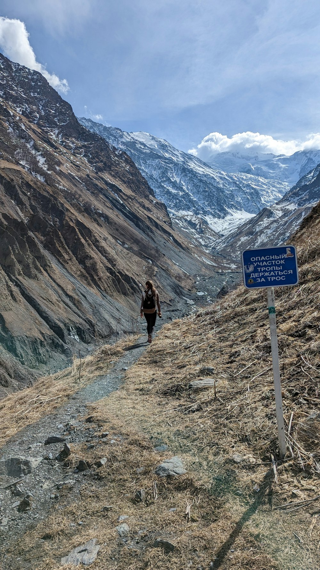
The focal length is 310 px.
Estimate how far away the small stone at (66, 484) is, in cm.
362.7
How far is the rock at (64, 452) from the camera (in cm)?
413.7
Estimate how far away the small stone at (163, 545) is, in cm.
263.9
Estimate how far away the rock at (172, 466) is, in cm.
358.0
